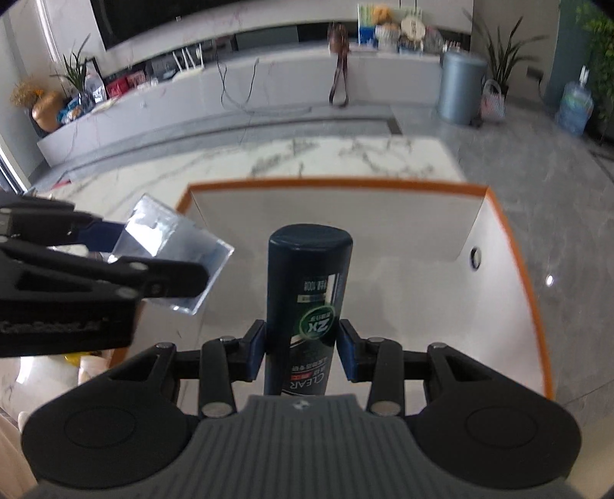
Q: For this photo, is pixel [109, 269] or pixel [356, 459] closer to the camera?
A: It's pixel [356, 459].
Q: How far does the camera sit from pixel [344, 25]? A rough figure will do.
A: Its depth is about 51 inches.
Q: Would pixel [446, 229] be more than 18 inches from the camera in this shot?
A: no
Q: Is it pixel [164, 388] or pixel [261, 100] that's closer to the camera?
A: That would be pixel [164, 388].
